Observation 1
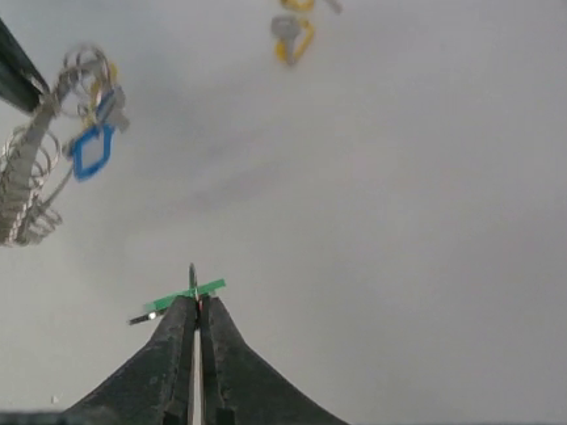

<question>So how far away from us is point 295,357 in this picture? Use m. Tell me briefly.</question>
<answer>Roughly 0.425 m from the viewpoint.</answer>
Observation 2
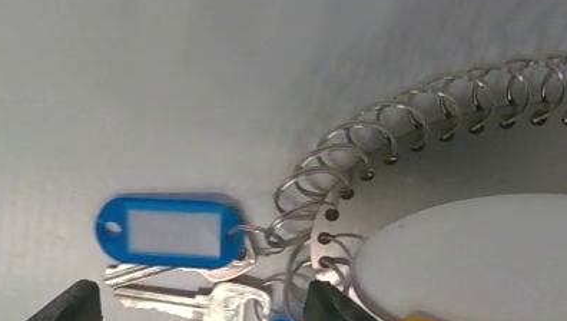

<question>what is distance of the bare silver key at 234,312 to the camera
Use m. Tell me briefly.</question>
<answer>It's about 0.202 m away.</answer>
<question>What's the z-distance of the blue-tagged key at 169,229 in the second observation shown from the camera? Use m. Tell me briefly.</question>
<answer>I'd estimate 0.195 m.</answer>
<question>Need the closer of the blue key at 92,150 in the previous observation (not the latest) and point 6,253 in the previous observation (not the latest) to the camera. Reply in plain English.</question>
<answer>Should be the blue key at 92,150 in the previous observation (not the latest).</answer>
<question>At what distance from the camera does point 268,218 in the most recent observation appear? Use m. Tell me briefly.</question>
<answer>0.193 m or so.</answer>
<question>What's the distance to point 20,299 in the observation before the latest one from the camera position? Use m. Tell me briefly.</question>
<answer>Roughly 0.373 m from the viewpoint.</answer>
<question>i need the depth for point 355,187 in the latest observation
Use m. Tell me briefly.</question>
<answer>0.189 m from the camera.</answer>
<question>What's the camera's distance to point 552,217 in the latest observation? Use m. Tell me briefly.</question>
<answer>It's roughly 0.190 m from the lens.</answer>
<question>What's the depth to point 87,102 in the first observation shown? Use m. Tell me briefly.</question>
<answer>I'd say 0.235 m.</answer>
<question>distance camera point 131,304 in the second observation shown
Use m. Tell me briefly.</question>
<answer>0.204 m, roughly.</answer>
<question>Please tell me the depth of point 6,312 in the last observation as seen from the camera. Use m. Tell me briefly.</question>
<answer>Point 6,312 in the last observation sits about 0.207 m away.</answer>
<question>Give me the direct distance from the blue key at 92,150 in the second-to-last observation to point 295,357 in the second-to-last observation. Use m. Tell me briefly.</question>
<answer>I get 0.238 m.</answer>
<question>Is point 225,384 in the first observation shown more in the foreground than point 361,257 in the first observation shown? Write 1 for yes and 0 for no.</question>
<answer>1</answer>
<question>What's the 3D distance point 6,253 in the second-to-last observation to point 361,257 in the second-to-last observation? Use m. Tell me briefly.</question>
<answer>The distance is about 0.275 m.</answer>
